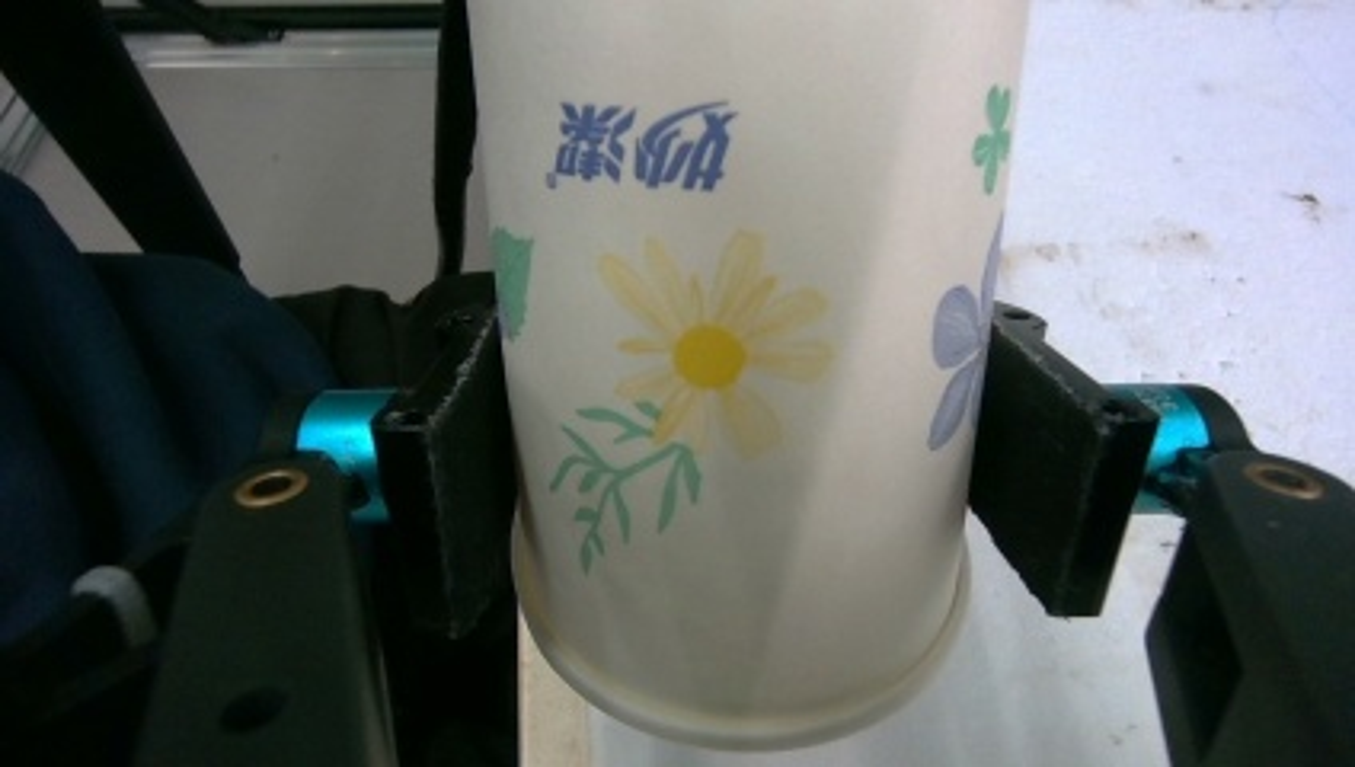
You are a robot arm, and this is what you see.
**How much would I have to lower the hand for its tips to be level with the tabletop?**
~75 millimetres

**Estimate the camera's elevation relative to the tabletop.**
~176 millimetres

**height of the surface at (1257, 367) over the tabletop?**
~0 millimetres

